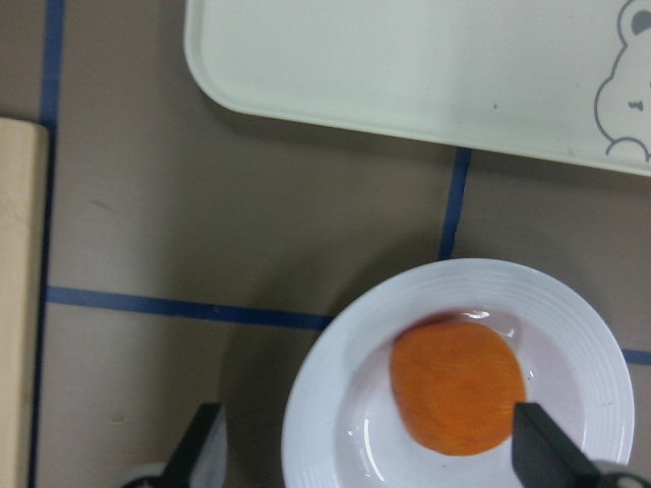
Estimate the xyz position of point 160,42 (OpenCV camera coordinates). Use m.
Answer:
(-0.103, -0.122, 0.286)

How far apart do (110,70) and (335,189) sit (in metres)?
0.15

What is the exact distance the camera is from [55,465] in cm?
30.9

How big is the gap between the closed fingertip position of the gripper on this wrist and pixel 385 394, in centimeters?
15.3

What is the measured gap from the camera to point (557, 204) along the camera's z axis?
0.33 metres

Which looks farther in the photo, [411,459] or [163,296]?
[411,459]

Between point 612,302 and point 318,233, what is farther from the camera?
point 612,302

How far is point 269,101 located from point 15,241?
0.581 ft

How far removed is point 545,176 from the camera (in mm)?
324

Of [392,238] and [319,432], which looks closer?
[319,432]

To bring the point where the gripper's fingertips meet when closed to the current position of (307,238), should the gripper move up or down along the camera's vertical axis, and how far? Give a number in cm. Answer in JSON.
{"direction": "up", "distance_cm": 6.2}

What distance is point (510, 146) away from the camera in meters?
0.32

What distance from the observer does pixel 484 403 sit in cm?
26.5

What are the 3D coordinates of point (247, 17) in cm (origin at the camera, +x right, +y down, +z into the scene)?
(-5.0, -13.7, 28.6)

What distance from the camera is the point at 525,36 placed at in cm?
30.8

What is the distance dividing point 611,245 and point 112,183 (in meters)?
0.34

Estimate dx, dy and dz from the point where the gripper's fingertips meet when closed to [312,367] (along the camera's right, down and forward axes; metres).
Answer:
(-0.022, 0.018, 0.127)

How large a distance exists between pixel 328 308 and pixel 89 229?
0.525 feet

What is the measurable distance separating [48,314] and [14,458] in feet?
0.33

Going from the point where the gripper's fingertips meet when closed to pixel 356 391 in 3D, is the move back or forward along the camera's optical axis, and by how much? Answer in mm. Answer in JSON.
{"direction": "forward", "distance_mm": 136}

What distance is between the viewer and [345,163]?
1.006 feet

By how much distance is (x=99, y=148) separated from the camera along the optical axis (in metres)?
0.29

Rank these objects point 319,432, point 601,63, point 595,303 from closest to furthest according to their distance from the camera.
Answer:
point 319,432 < point 601,63 < point 595,303

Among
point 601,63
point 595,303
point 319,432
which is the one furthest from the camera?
point 595,303

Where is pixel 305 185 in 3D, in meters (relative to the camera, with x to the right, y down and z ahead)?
(-0.016, -0.038, 0.306)

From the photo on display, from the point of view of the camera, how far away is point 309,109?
297 millimetres

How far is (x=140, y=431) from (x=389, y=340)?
178 mm
